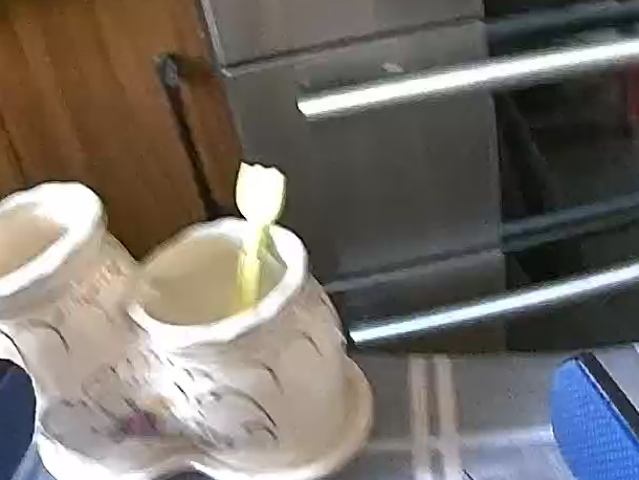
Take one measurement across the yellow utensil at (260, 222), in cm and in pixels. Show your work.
Physical size ≈ 5.5 cm
Endpoints: (260, 166), (260, 286)
Size in pixels = 286 − 166 = 120 px
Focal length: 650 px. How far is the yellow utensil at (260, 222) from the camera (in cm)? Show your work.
Depth = focal length × physical size ÷ size in pixels = 650 × 5.5 ÷ 120 = 29.8 cm
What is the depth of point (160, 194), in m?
0.53
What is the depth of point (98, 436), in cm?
28.1
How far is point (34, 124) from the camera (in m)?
0.49
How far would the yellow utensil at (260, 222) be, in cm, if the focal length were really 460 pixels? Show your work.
Depth = focal length × physical size ÷ size in pixels = 460 × 5.5 ÷ 120 = 21.1 cm
